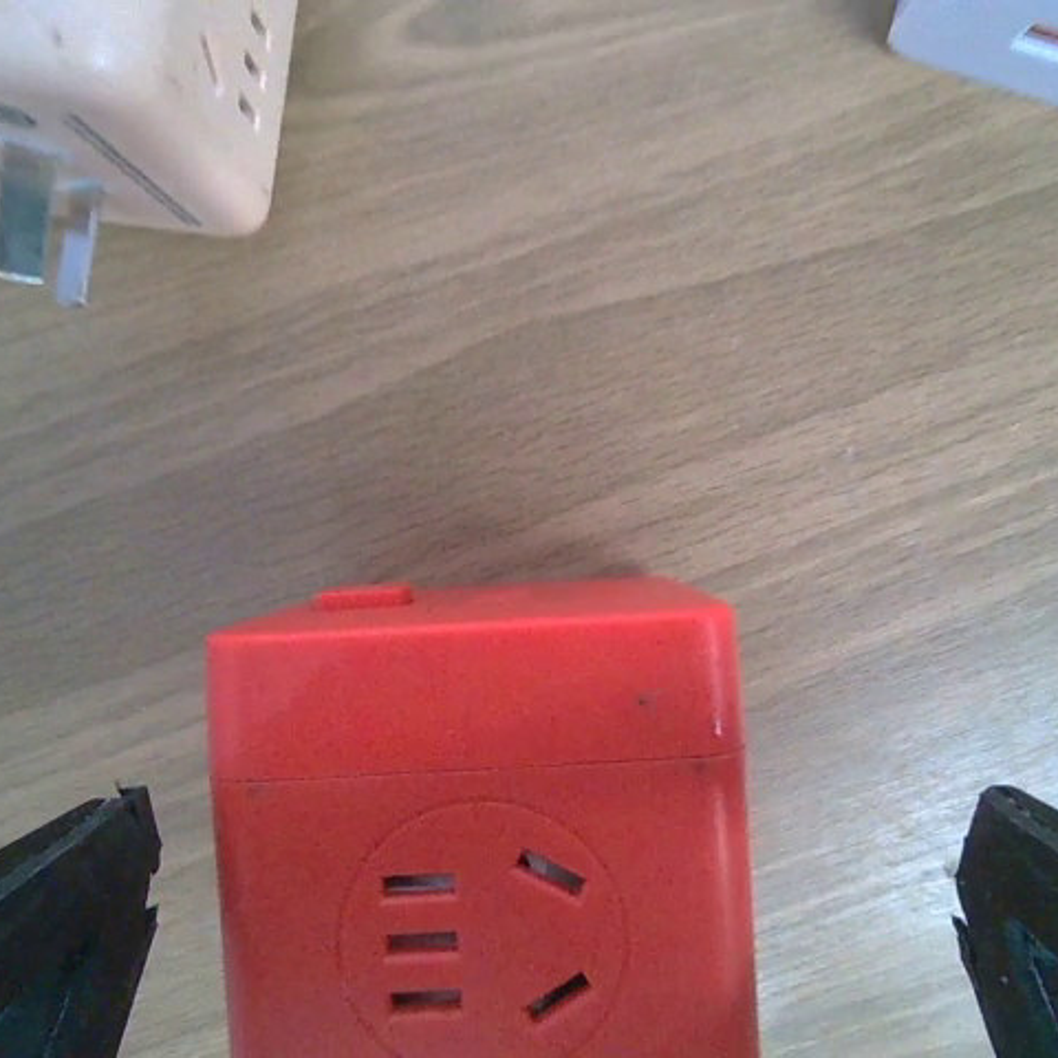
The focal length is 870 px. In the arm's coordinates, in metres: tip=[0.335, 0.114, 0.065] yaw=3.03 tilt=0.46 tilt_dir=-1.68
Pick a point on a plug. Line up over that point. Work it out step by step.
Plug: at (62, 115)
Where the gripper would land: (554, 848)
Error right in the image ≈ -0.058 m
Error up in the image ≈ 0.085 m
Image right, in the arm's axes = (cos(yaw), sin(yaw)) = (cos(3.03), sin(3.03)) = (-0.994, 0.111)
Image up, in the arm's axes = (-sin(yaw), cos(yaw)) = (-0.111, -0.994)
Move = error right × image right + error up × image up = -0.058 × (-0.994, 0.111) + 0.085 × (-0.111, -0.994) = (0.048, -0.091) m
Target = tip + move = (0.335, 0.114) + (0.048, -0.091) = (0.383, 0.023) m
Length of the move = √(0.048² + (-0.091)²) = 0.103 m
Already lined up (within 0.02 m)? 0.103 ≥ 0.02, so no
